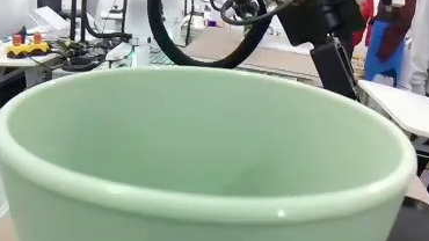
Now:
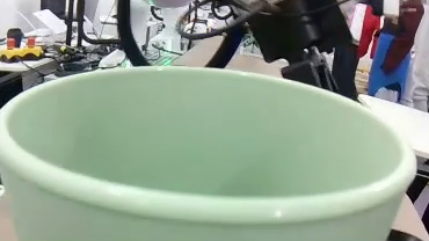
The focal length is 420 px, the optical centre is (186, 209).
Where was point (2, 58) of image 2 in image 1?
[10, 54]
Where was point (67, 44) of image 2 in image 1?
[72, 39]
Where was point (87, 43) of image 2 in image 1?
[92, 37]
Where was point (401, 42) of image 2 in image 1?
[396, 29]
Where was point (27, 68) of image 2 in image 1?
[34, 64]
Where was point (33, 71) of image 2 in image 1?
[39, 66]
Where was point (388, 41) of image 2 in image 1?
[382, 28]
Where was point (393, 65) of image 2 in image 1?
[388, 52]
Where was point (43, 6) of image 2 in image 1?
[40, 3]
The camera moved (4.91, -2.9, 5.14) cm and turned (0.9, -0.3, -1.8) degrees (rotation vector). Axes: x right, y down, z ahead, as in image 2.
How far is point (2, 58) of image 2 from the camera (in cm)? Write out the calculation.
In image 1: (10, 54)
Lens distortion: too large to triangulate
Estimated depth ~ 164.9 cm
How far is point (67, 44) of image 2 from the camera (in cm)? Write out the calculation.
In image 1: (72, 39)
Lens distortion: too large to triangulate
Estimated depth ~ 192.7 cm
